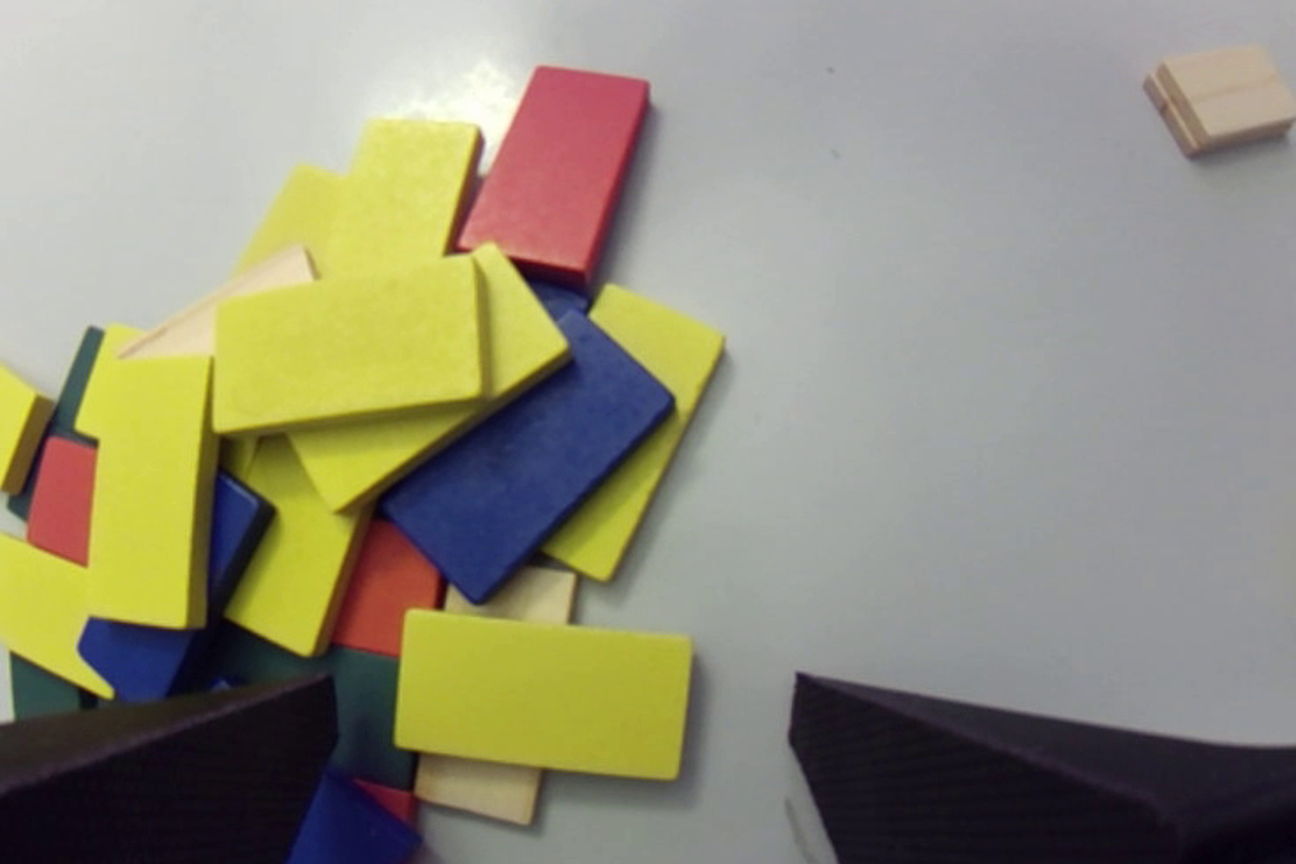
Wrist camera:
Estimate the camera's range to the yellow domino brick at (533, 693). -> Approx. 112 millimeters.
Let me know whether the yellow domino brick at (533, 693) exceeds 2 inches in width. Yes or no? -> No.
